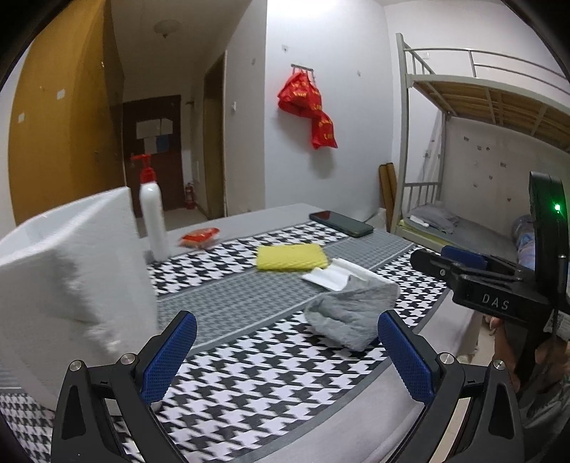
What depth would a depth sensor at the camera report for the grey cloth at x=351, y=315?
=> 21.4 cm
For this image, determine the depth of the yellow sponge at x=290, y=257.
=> 35.6 cm
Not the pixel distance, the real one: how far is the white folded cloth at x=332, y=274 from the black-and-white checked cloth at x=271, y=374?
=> 17.6 cm
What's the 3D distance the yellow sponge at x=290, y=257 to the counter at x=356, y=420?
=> 26.3 cm
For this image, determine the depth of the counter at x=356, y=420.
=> 13.1 cm
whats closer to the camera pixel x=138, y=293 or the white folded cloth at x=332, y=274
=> pixel x=138, y=293
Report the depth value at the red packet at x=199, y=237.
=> 41.4 cm
